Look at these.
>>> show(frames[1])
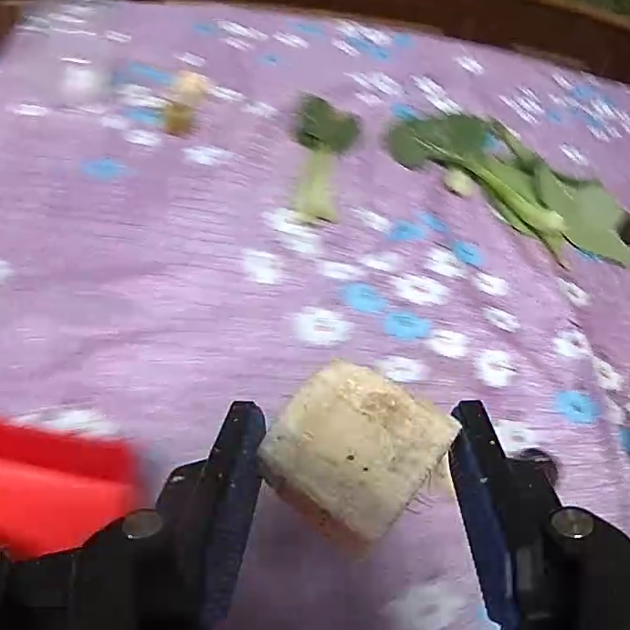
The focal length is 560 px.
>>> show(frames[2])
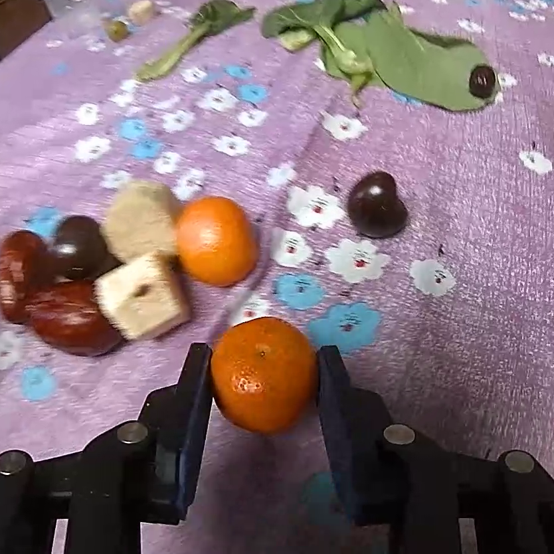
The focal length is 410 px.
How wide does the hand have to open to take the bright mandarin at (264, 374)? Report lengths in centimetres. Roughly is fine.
3cm
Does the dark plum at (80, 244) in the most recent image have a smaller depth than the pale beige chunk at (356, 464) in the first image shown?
nope
